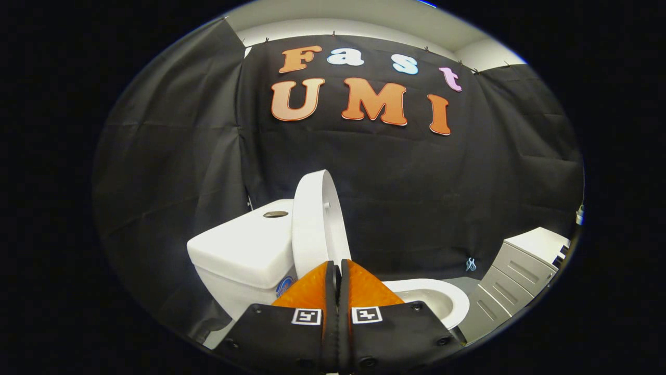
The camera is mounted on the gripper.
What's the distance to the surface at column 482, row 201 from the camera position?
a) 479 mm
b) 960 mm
b
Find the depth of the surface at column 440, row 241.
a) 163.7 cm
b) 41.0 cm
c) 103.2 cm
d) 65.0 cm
c
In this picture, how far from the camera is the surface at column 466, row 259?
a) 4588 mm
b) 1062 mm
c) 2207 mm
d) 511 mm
b
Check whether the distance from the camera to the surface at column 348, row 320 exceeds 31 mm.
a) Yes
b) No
a
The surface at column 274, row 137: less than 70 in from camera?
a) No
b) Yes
b
